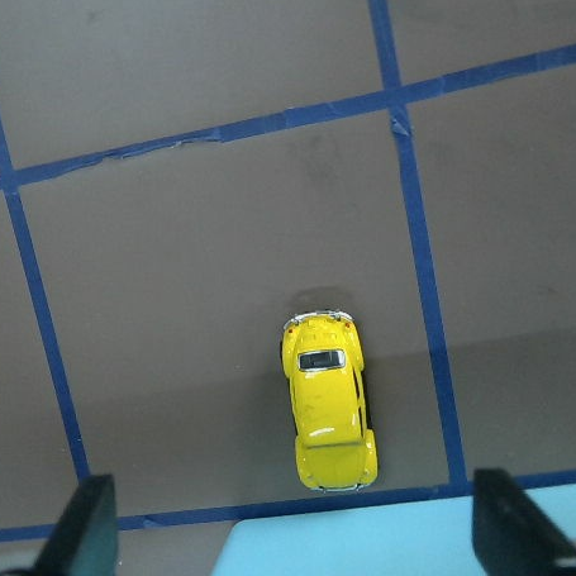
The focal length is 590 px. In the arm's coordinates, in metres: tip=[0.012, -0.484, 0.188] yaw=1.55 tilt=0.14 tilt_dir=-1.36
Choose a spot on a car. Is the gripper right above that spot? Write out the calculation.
Car: pixel (322, 351)
Where the gripper would land: (312, 335)
Offset right in the image ≈ 0.006 m
Offset up in the image ≈ -0.007 m
Image right, in the arm's axes = (cos(yaw), sin(yaw)) = (cos(1.55), sin(1.55)) = (0.021, 1.000)
Image up, in the arm's axes = (-sin(yaw), cos(yaw)) = (-1.000, 0.021)
Move = offset right × image right + offset up × image up = 0.006 × (0.021, 1.000) + (-0.007) × (-1.000, 0.021) = (0.007, 0.006) m
Target = tip + move = (0.012, -0.484) + (0.007, 0.006) = (0.019, -0.478) m
Distance to move = √(0.007² + 0.006²) = 0.009 m
Lined up (within 0.02 m)? 0.009 < 0.02, so yes
